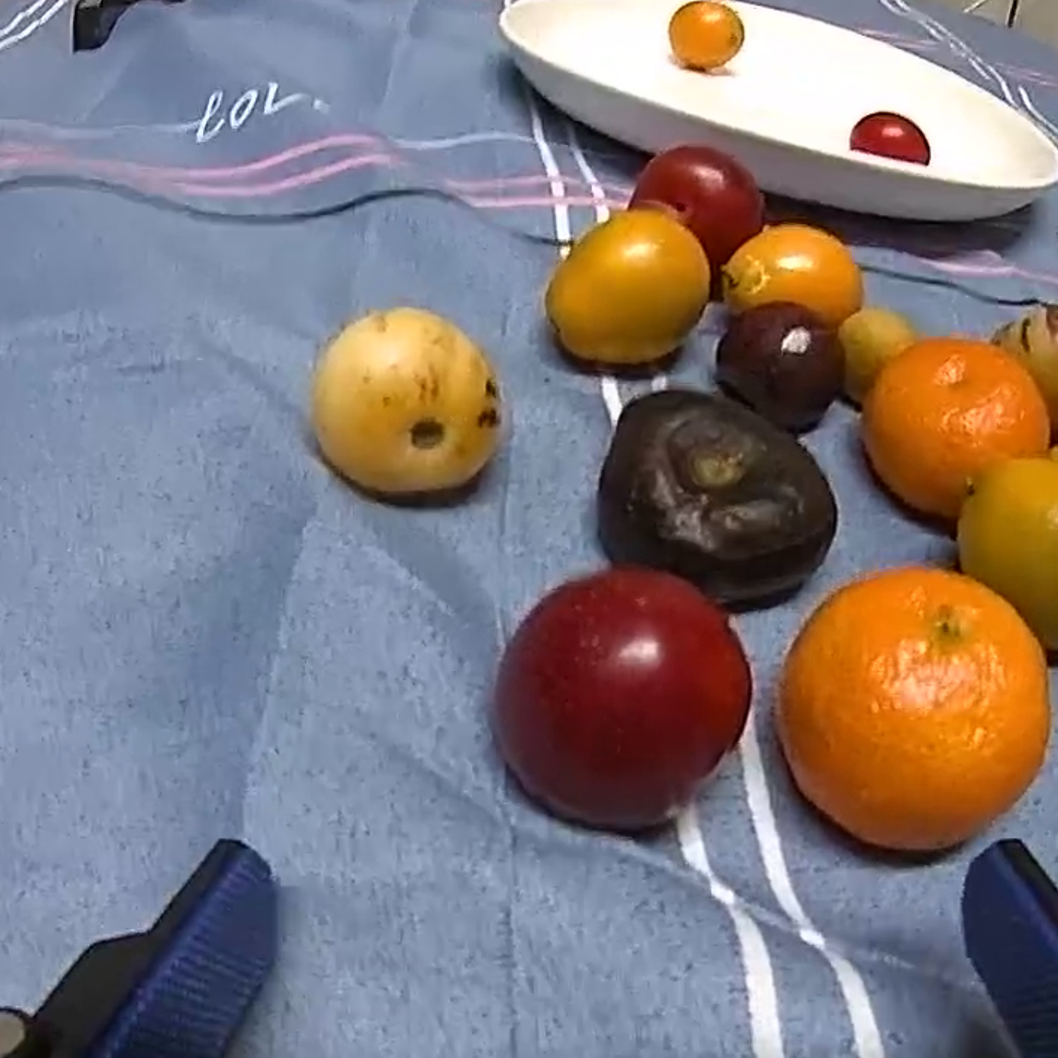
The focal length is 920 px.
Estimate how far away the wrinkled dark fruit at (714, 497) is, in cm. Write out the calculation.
Physical size ~ 4.6 cm
Opposite edges: (607, 454), (830, 545)
Apparent size = sqrt((830 - 607)**2 + (545 - 454)**2) = 241 px
Distance = focal length * physical size / apparent size = 920 * 4.6 / 241 = 17.6 cm
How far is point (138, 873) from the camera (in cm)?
11.9
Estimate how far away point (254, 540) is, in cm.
16.4
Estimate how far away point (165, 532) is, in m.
0.162
